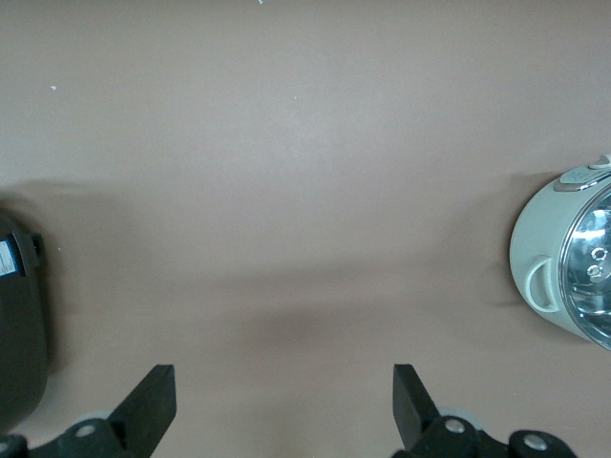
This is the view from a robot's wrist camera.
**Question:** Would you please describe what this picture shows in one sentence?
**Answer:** Two black gripper fingers reach in from the bottom over a mostly bare, pale brownish surface, with part of a dark rounded object at the left edge and a pale mint-coloured appliance with a clear lid and a handle at the right edge.

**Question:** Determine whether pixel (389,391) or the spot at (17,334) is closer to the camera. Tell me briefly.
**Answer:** The spot at (17,334) is nearer.

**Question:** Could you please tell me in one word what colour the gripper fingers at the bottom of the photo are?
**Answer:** Black

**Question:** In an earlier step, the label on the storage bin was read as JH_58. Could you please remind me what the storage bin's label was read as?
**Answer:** It was JH_58.

